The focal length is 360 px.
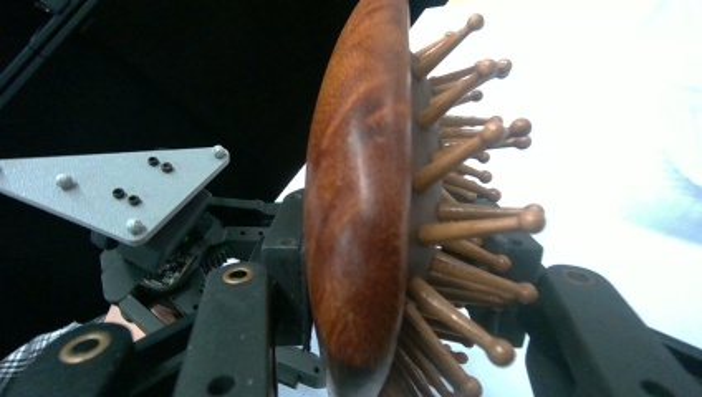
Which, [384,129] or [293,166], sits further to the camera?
[293,166]

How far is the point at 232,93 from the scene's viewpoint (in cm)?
111.3

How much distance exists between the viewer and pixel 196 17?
3.207 ft

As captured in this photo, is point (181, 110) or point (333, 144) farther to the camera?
point (181, 110)

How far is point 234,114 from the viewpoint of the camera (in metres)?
1.140

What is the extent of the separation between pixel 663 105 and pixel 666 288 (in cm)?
13.1

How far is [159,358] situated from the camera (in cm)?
6.5

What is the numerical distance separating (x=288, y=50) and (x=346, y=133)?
3.956 feet

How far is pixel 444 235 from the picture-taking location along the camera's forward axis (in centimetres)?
6.8

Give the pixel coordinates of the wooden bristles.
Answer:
(472, 224)

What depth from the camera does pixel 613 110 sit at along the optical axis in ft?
0.866

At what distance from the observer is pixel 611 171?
241mm

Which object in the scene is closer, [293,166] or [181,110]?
[181,110]

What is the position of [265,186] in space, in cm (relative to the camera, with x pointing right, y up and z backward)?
(-30.2, 4.3, -128.7)

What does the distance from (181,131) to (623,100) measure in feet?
3.556

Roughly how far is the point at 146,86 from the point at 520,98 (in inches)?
38.82

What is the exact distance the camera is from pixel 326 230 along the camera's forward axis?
0.197 feet

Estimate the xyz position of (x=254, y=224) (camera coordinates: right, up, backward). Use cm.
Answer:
(-5.9, -1.6, -22.3)
